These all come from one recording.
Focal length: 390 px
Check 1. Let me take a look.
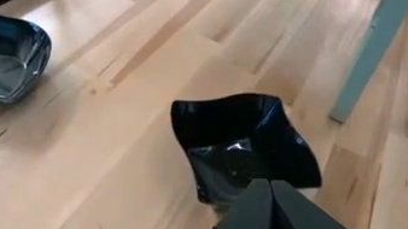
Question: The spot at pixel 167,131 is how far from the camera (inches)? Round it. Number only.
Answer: 12

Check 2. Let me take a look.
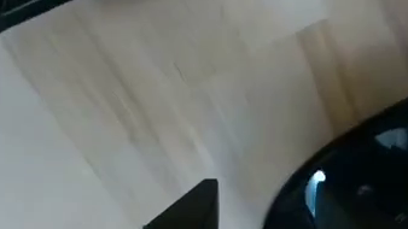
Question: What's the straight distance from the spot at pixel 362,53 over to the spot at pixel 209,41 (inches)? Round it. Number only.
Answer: 2

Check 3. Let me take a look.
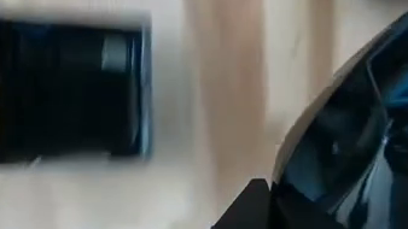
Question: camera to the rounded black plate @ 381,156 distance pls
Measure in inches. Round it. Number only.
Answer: 4

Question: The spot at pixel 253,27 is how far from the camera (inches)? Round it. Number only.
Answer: 8

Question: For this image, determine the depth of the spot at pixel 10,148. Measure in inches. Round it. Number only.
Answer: 7

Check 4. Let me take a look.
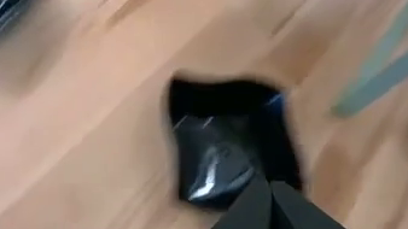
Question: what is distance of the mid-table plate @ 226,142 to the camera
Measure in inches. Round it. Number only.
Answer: 11

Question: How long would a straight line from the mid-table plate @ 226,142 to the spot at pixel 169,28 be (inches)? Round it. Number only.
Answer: 4

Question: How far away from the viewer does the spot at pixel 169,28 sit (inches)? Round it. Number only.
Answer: 12

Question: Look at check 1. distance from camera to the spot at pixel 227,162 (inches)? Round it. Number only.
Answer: 11

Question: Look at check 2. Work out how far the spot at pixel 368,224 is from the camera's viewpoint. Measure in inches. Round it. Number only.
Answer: 3

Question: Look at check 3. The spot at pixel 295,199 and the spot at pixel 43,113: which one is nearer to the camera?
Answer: spot at pixel 295,199

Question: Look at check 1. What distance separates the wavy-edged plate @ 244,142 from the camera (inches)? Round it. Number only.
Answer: 12

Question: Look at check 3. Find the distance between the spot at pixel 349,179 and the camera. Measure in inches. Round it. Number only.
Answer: 4

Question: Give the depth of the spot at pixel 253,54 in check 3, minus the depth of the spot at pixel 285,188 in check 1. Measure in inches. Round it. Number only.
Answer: 4

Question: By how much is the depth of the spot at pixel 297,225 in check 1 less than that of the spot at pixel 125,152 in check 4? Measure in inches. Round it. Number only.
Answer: 7

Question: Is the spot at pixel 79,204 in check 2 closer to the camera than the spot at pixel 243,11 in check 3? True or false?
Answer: true

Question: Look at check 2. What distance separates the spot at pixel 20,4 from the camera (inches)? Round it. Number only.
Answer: 4

